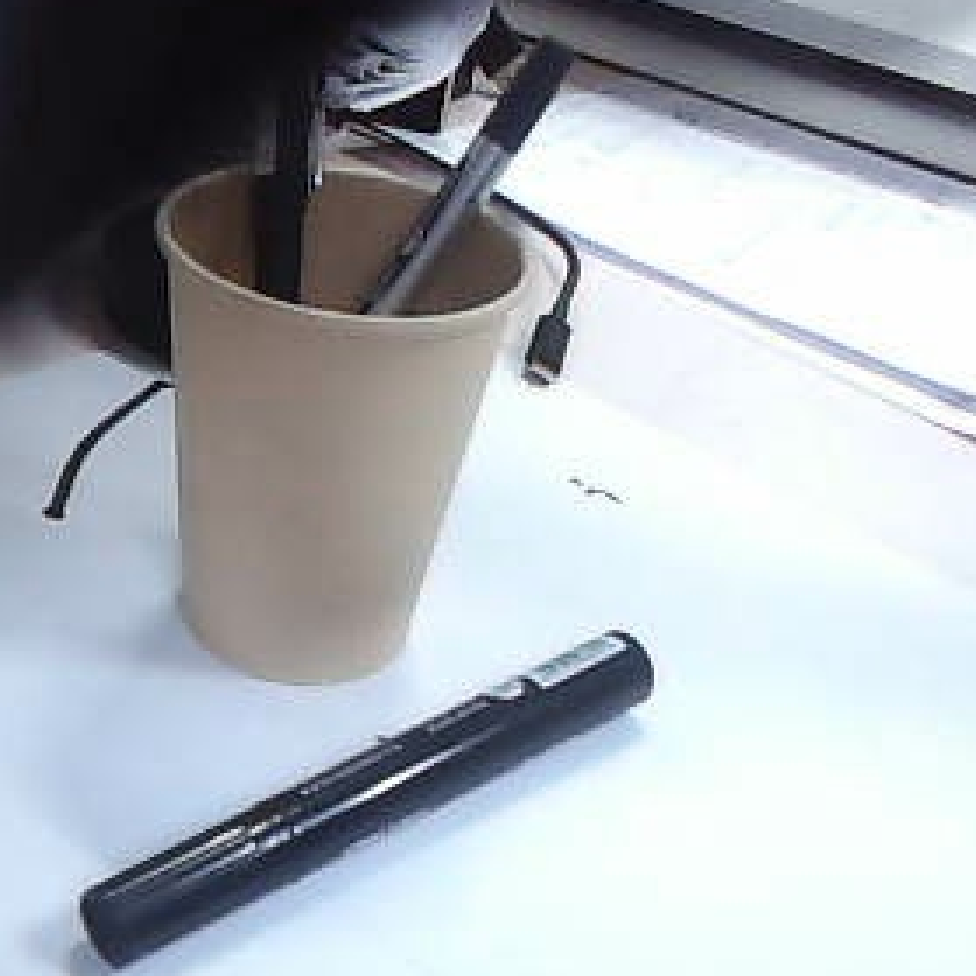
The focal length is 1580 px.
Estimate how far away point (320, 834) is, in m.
0.29
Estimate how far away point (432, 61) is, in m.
0.56
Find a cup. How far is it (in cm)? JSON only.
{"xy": [323, 453], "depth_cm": 30.0}
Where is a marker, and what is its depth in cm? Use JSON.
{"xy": [372, 799], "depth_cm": 30.2}
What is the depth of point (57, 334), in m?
0.47
